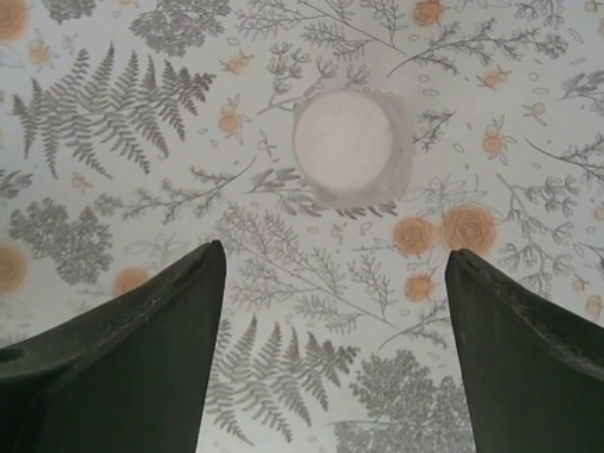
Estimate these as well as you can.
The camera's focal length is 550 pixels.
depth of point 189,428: 0.122 m.
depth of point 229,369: 0.432 m.
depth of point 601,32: 0.371 m.
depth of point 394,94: 0.394 m.
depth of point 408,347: 0.413 m.
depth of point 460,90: 0.388 m.
